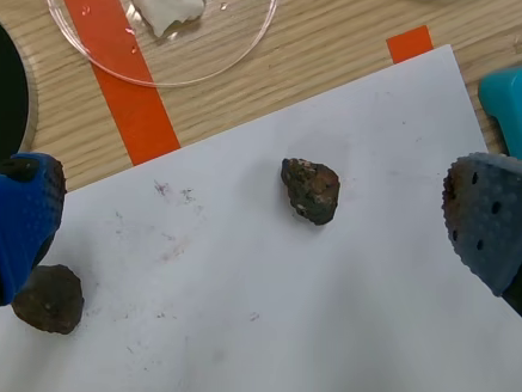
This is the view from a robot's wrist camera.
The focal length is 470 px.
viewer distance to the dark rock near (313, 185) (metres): 0.17
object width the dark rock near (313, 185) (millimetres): 18
